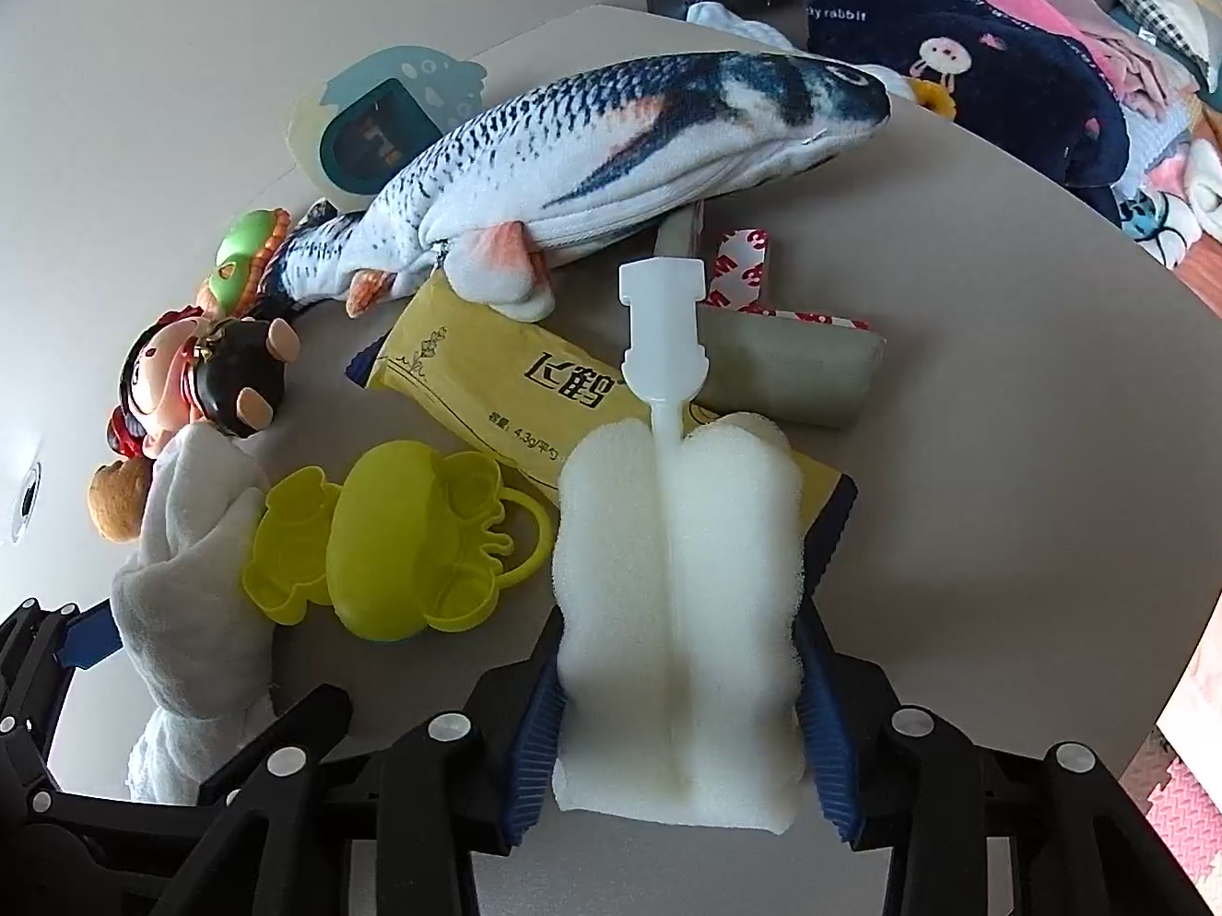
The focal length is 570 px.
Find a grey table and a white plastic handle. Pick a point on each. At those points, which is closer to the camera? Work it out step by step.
Grey table: pixel (1004, 428), depth ≈ 14.1 cm
White plastic handle: pixel (664, 318), depth ≈ 10.9 cm
Comparison: 10.9 < 14.1
Closer: white plastic handle
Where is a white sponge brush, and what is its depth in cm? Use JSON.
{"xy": [626, 557], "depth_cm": 9.7}
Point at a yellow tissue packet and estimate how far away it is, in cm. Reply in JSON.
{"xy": [487, 373], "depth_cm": 14.1}
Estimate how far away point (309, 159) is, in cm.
17.1
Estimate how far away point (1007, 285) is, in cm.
16.1
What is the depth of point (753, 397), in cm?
13.4
